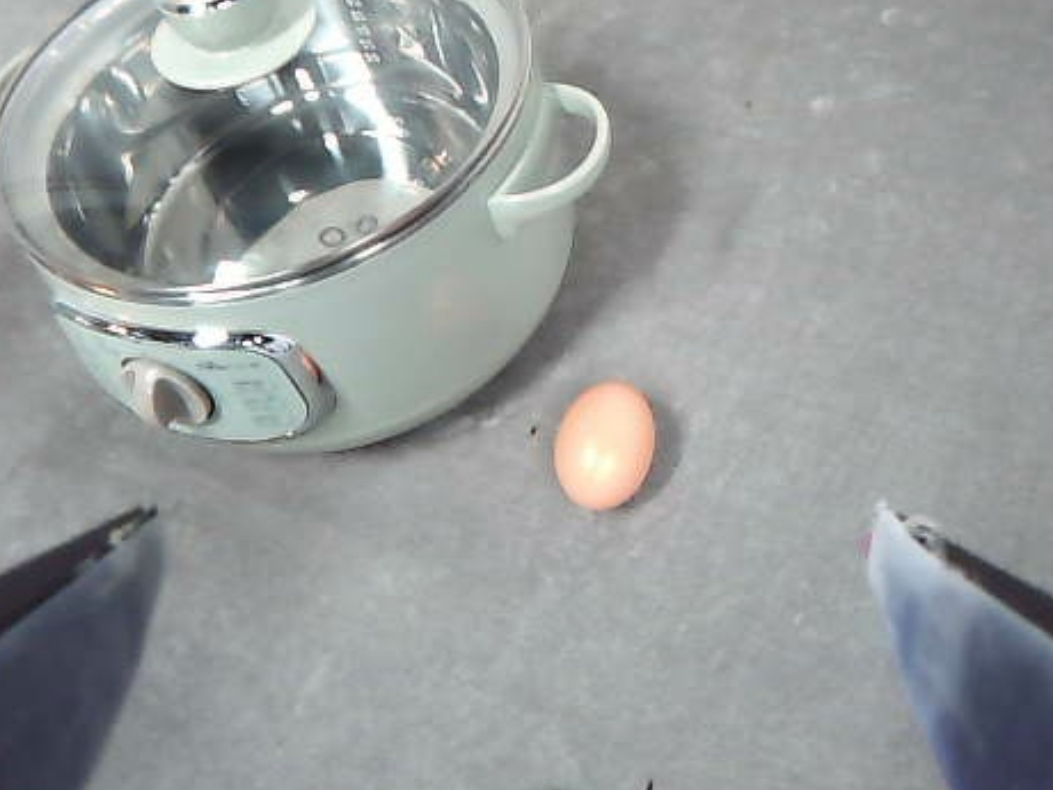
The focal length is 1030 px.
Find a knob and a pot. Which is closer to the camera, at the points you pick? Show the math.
Knob: at (165, 397), depth ~ 42.0 cm
Pot: at (287, 191), depth ~ 56.7 cm
Comparison: 42.0 < 56.7
Answer: knob
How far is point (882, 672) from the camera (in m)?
0.397
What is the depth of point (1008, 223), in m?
0.506
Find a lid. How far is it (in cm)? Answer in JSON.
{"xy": [266, 104], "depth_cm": 53.8}
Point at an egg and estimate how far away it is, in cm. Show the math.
Position in the image: (607, 429)
Edges: (584, 507), (626, 383)
Size in pixels = sqrt((626 - 584)**2 + (507 - 383)**2) = 131 px
Real size ~ 5.7 cm
Depth = focal length * real size / size in pixels = 1030 * 5.7 / 131 = 44.8 cm
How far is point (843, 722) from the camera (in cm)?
38.9
